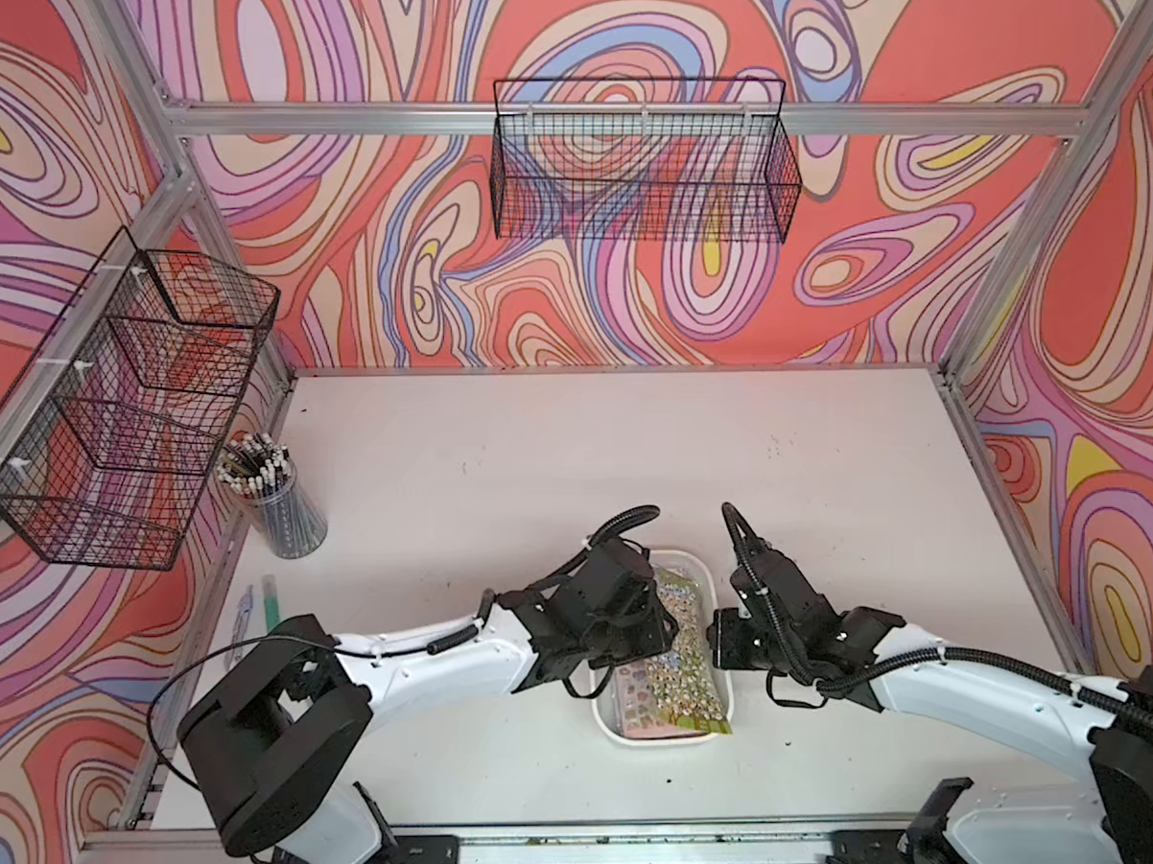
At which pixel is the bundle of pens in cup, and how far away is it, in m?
(253, 465), 0.904 m
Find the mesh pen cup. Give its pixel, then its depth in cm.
(298, 526), 96.3 cm
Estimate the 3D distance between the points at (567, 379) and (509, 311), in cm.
16.5
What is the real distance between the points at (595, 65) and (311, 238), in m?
0.493
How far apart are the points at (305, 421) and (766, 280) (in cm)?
79.7
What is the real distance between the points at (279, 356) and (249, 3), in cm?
55.1
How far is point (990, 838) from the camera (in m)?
0.599
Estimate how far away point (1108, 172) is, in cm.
90.6
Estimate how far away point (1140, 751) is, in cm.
43.1
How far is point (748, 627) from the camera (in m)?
0.764
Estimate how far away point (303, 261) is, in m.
1.092
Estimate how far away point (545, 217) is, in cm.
103.9
